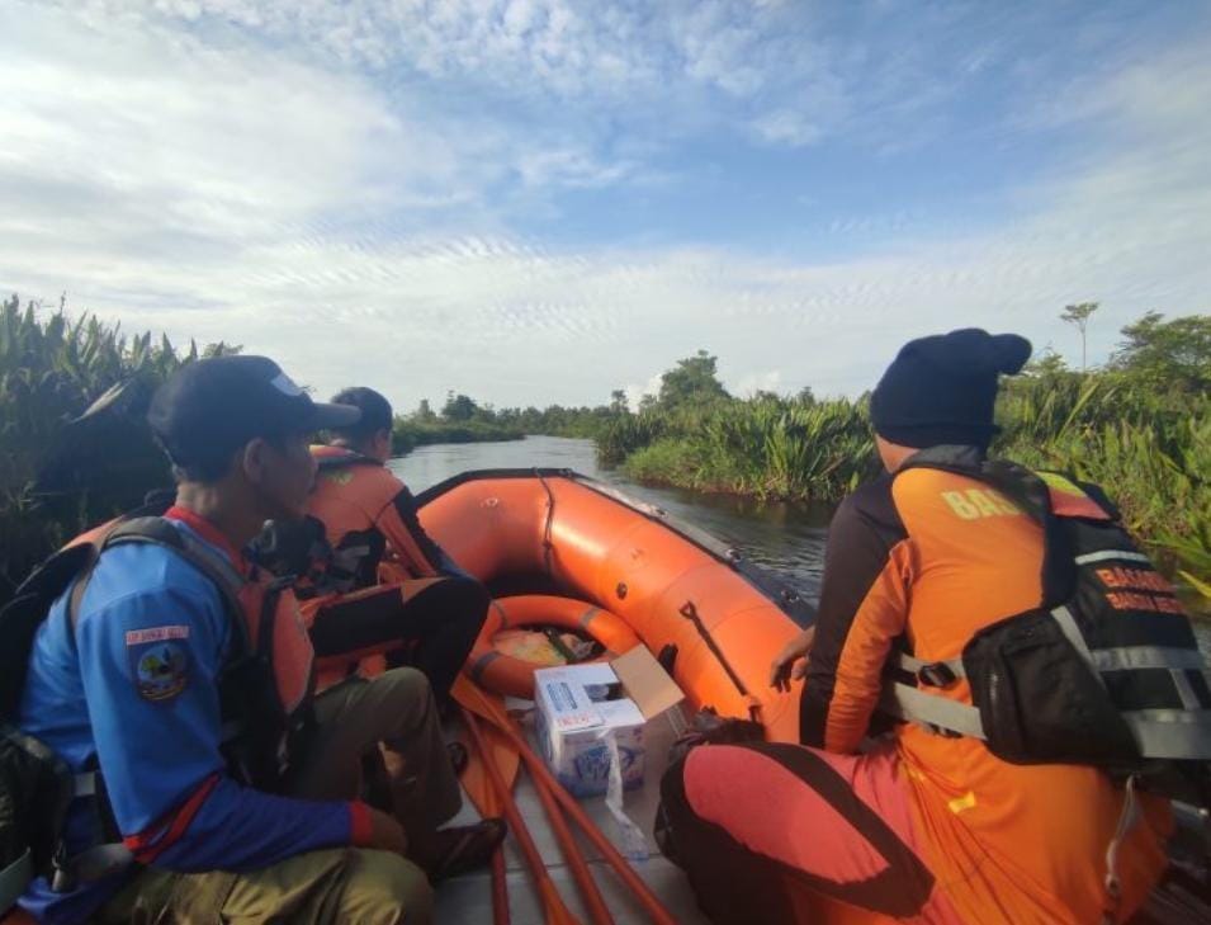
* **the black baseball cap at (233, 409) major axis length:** 0.3 meters
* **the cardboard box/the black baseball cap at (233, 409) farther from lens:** the cardboard box
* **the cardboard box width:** 0.3 meters
